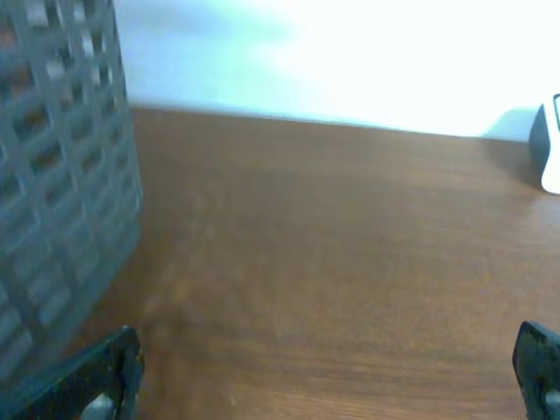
The left/right displacement of the grey basket at (48, 184) relative to the tool tip is 16.8 centimeters left.
The gripper's remaining advance to be level with the grey basket at (48, 184) is 13.5 centimeters.
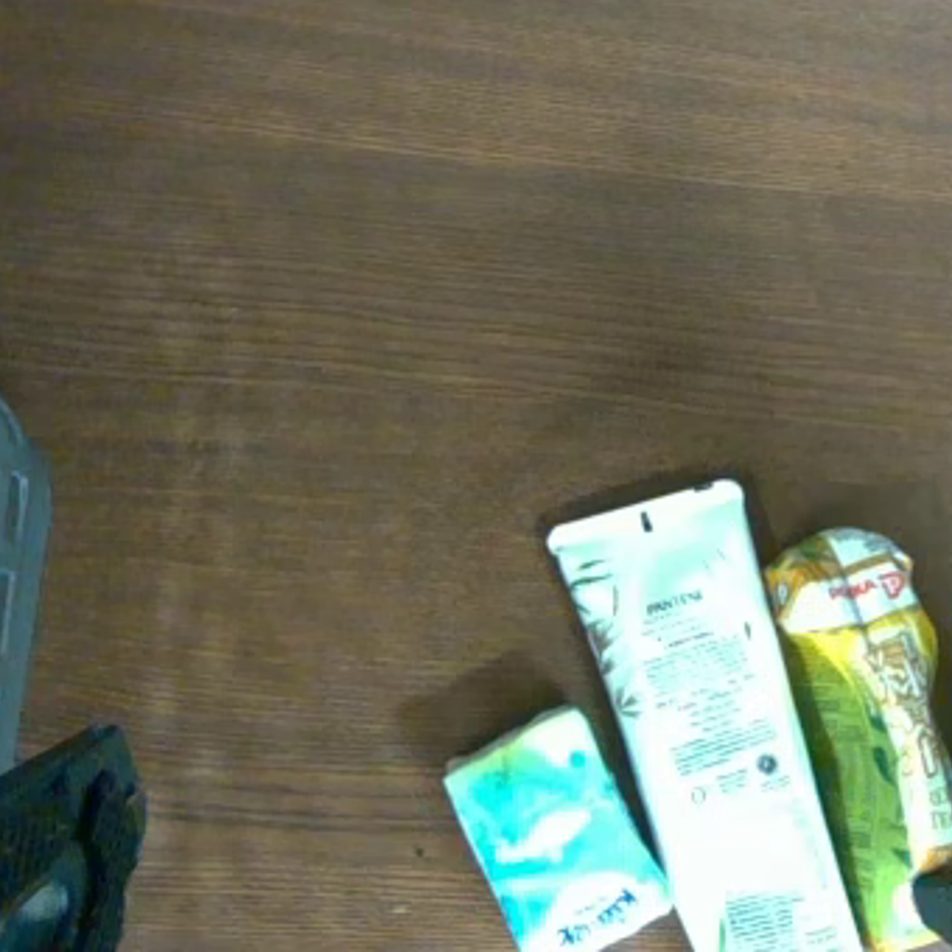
The left/right displacement of the small teal packet at (564, 855) relative to the tool tip is 1.0 centimeters left.
The gripper's remaining advance to be level with the small teal packet at (564, 855) is 14.2 centimeters.
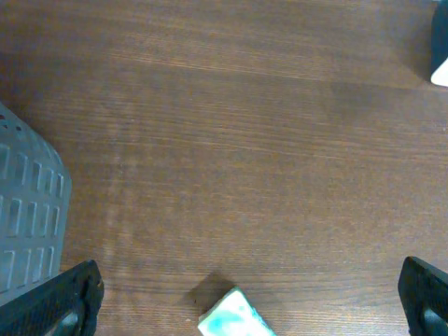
The left/right displacement of the grey basket at (12, 182) relative to the tool tip is 17.2 centimeters left.
The gripper's remaining advance to be level with the grey basket at (12, 182) is 11.7 centimeters.
